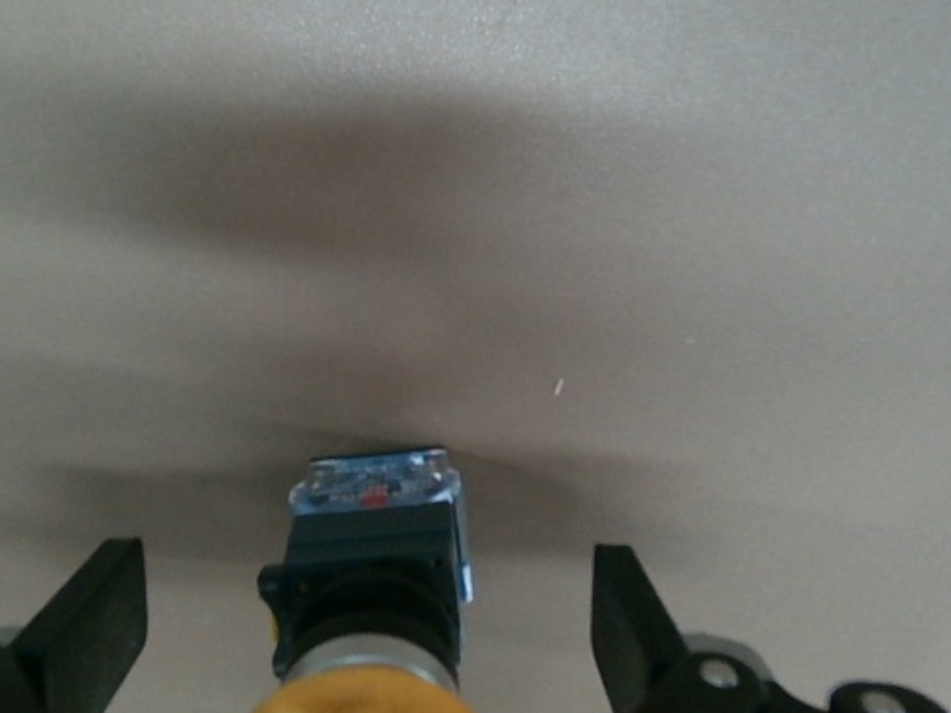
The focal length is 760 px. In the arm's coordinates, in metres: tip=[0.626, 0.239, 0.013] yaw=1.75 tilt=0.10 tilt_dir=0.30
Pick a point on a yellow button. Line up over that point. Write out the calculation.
Yellow button: pixel (369, 580)
Going straight down, the gripper lands at: (379, 521)
Error right in the image ≈ 0.001 m
Error up in the image ≈ 0.015 m, ignoring height (the point only appears below the landing spot because of the viewpoint)
Image right, in the arm's axes = (cos(yaw), sin(yaw)) = (cos(1.75), sin(1.75)) = (-0.178, 0.984)
Image up, in the arm's axes = (-sin(yaw), cos(yaw)) = (-0.984, -0.178)
Move = error right × image right + error up × image up = 0.001 × (-0.178, 0.984) + 0.015 × (-0.984, -0.178) = (-0.015, -0.002) m
Target = tip + move = (0.626, 0.239) + (-0.015, -0.002) = (0.611, 0.237) m
Distance to move = √((-0.015)² + (-0.002)²) = 0.015 m
Lined up already (within 0.02 m)? 0.015 < 0.02, so yes
